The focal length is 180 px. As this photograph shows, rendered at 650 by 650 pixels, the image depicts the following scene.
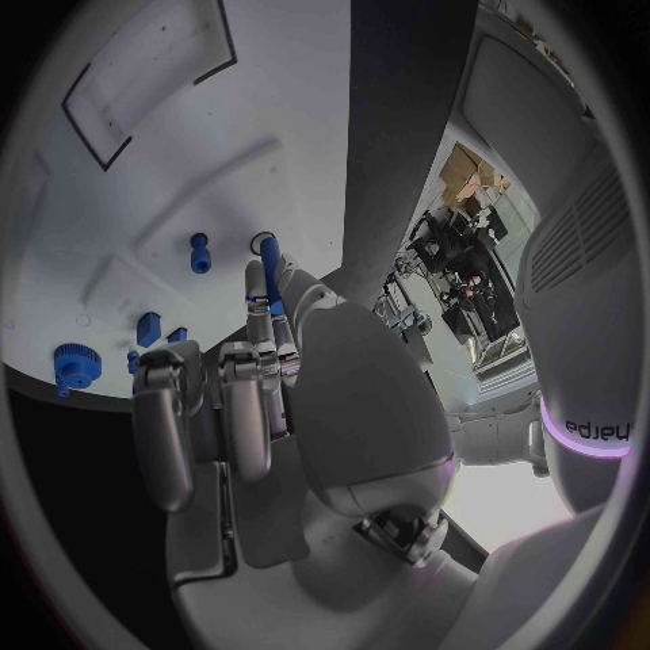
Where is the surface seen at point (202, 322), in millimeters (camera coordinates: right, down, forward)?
(-134, -1, 183)

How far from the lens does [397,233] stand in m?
0.260

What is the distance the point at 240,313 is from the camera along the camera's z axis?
21.1cm

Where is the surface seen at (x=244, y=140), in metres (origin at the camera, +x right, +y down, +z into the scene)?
(-0.042, -0.082, 0.076)

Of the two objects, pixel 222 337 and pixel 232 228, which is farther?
pixel 222 337

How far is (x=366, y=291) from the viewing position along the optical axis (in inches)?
15.51

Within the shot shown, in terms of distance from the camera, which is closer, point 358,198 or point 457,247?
point 358,198

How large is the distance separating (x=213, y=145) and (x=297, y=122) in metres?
0.049

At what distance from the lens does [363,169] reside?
5.44 inches

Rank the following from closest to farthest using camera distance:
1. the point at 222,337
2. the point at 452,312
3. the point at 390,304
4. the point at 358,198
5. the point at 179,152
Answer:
1. the point at 179,152
2. the point at 358,198
3. the point at 222,337
4. the point at 390,304
5. the point at 452,312

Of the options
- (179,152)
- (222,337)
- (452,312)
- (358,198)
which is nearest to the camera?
(179,152)

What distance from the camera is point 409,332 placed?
1.378 meters

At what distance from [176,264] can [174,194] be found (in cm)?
4.7

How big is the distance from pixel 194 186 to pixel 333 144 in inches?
3.71

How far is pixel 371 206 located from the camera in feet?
0.601

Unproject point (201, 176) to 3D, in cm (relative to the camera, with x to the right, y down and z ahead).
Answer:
(-6.7, -6.7, 7.7)

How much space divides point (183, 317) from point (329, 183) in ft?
0.565

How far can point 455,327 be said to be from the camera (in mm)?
2247

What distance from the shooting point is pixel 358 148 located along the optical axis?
118 millimetres

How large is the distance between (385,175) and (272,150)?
0.118 m

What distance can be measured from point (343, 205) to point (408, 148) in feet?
0.270

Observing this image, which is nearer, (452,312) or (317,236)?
(317,236)

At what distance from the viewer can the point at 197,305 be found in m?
0.156
